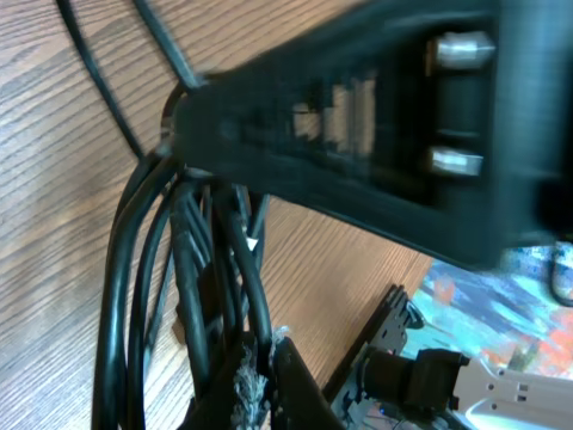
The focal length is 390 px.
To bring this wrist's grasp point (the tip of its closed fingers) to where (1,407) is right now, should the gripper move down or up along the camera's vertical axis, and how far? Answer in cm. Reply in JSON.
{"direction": "down", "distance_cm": 10.8}

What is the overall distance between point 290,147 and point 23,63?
0.304 meters

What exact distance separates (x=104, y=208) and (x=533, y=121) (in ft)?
1.076

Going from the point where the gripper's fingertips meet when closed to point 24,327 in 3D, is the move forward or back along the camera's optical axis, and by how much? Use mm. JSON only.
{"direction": "forward", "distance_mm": 190}

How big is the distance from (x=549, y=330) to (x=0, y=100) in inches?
49.39

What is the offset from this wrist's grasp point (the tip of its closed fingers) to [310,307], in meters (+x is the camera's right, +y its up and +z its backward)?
(0.036, -0.086, -0.410)

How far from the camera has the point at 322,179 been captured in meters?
0.091

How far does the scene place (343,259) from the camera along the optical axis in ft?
1.827

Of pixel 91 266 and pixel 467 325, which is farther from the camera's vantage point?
pixel 467 325

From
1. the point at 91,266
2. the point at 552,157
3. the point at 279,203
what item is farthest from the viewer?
the point at 279,203

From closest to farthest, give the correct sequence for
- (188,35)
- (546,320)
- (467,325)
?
(188,35) → (546,320) → (467,325)

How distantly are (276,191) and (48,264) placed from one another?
10.99 inches

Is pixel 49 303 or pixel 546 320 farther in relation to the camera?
pixel 546 320

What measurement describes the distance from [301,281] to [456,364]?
0.644ft

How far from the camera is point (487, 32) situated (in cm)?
7.2

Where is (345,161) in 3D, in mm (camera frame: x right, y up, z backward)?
(13, 12, -89)

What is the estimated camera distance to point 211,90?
0.093 m

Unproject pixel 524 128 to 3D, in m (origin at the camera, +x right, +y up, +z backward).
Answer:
(0.044, 0.016, -0.074)

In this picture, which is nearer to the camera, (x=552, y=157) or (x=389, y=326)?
(x=552, y=157)

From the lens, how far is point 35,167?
0.294 meters

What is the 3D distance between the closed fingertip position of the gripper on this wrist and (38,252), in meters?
0.274

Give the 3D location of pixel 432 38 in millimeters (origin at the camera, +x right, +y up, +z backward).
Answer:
(29, 35, -78)

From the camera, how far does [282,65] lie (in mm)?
87

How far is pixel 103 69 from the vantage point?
334 millimetres

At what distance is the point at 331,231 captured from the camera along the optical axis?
0.540m

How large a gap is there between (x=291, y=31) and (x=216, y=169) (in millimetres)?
465

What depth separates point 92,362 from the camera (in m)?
0.318
